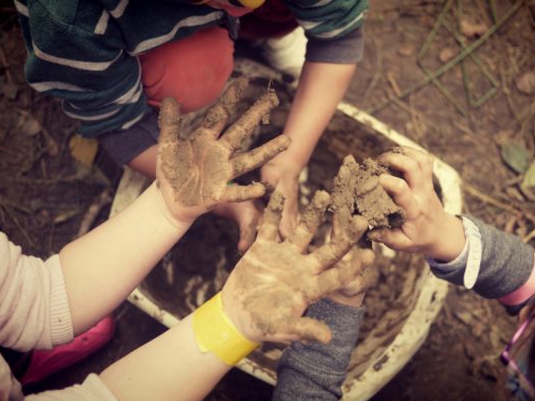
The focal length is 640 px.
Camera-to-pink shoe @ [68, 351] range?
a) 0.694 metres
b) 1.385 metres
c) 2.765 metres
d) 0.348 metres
a) 0.694 metres
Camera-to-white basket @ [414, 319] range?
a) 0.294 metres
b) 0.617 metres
b) 0.617 metres
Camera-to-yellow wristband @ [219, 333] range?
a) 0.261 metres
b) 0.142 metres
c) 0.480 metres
c) 0.480 metres
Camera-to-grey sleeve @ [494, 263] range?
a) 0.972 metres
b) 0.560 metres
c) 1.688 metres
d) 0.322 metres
b) 0.560 metres
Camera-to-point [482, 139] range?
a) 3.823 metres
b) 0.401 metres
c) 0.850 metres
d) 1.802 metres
c) 0.850 metres
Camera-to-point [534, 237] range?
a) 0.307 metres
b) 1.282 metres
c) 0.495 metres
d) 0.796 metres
d) 0.796 metres
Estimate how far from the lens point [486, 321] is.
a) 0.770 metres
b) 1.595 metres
a) 0.770 metres
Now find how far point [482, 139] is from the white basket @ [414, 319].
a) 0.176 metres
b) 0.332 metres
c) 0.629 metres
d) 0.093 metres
b) 0.332 metres
